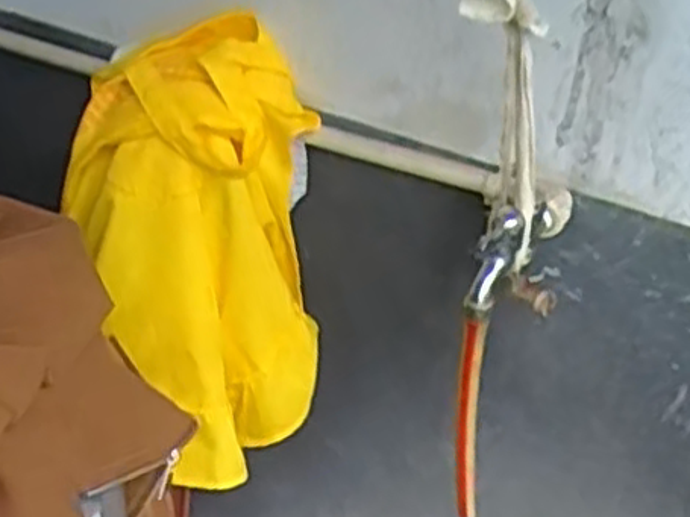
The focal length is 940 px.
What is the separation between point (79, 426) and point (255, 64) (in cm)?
41.2

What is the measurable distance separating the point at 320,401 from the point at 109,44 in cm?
46.2

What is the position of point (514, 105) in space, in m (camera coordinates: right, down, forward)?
(0.124, -0.111, 0.682)

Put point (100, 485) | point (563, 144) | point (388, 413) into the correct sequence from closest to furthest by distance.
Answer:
point (100, 485) < point (563, 144) < point (388, 413)

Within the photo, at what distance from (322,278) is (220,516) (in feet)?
1.422

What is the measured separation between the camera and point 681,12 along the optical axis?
2.327ft

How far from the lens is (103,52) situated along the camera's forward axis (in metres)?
1.063

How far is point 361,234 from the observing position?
3.182ft

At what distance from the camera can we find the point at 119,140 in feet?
2.894

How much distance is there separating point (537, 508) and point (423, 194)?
353 mm

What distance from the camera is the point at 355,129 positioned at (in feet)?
2.995

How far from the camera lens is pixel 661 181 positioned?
2.531 feet

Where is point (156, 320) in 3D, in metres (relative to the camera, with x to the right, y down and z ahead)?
(-0.183, 0.060, 0.922)

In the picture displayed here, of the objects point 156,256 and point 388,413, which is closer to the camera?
point 156,256

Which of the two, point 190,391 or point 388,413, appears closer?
point 190,391

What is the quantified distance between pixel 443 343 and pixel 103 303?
38.5cm

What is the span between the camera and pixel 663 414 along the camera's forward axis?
84.9 cm

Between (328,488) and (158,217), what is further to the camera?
(328,488)

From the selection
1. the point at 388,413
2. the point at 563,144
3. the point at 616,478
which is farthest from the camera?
the point at 388,413

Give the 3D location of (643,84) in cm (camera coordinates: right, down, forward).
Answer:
(23.8, -13.9, 74.6)

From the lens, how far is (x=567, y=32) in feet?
2.519

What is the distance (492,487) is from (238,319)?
327 mm

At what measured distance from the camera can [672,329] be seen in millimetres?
821
